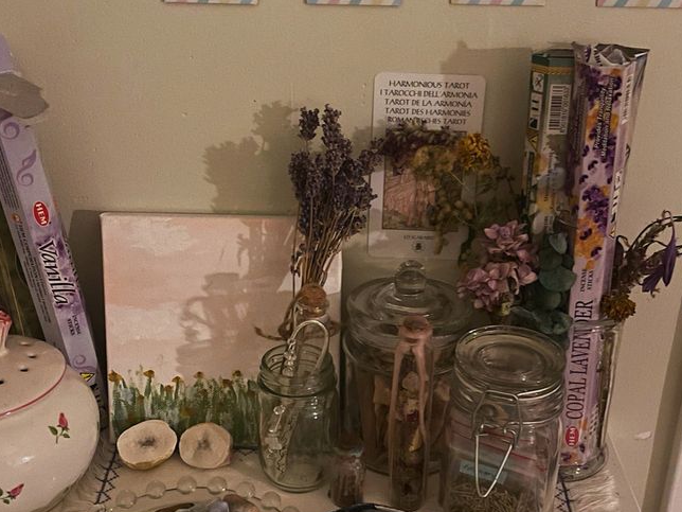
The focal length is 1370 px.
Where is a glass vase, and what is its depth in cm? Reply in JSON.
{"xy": [588, 396], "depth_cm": 76.7}
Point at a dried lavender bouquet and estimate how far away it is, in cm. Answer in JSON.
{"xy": [327, 194], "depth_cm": 73.8}
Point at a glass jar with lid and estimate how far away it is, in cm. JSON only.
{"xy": [503, 436], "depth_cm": 70.6}
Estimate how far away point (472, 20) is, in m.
0.731
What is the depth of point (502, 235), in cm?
73.5
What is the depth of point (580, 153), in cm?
71.3
